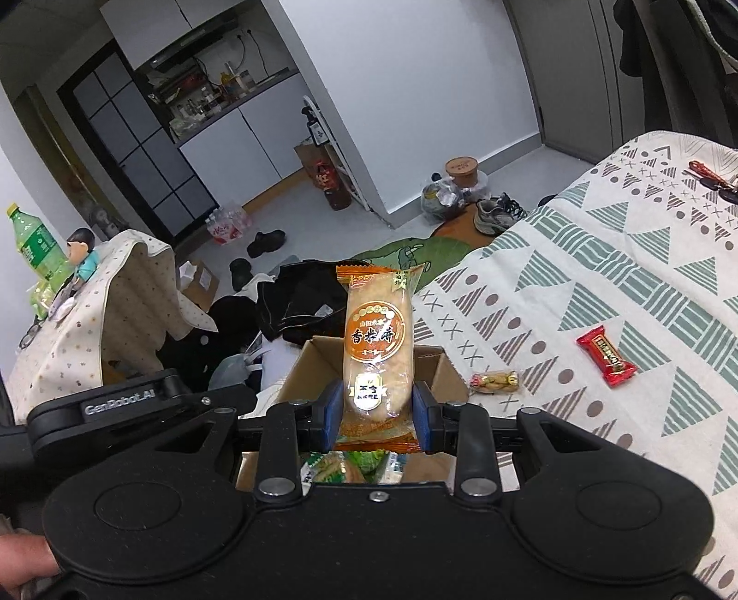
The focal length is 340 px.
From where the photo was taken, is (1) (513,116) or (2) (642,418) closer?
(2) (642,418)

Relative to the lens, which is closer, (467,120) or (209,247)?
(467,120)

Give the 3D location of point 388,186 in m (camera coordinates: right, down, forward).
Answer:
(0.036, -0.472, 1.343)

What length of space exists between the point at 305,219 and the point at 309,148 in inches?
16.26

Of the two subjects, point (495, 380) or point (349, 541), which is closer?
point (349, 541)

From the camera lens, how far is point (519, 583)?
3.3cm

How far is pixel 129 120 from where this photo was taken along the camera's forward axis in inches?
74.77

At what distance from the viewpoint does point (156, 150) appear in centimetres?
215.3

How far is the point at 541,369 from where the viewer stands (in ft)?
1.036

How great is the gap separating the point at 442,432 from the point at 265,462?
50 mm

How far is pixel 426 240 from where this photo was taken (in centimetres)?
129.1

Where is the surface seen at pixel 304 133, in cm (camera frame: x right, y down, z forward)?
(-52.0, -117.4, 215.0)

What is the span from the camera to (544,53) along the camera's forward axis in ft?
3.451

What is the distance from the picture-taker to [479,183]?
1.290 meters

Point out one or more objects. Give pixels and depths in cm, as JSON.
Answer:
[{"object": "small yellow wrapped sweet", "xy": [495, 383], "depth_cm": 32.4}, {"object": "red candy", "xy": [607, 356], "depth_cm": 28.2}, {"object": "bed cover", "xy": [623, 286], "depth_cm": 33.3}, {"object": "orange rice cracker packet", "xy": [376, 342], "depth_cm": 14.3}, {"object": "draped table", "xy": [92, 314], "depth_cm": 35.1}]

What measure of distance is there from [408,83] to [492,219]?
0.615 m

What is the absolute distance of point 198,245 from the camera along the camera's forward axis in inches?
94.02

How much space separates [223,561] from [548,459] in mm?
65
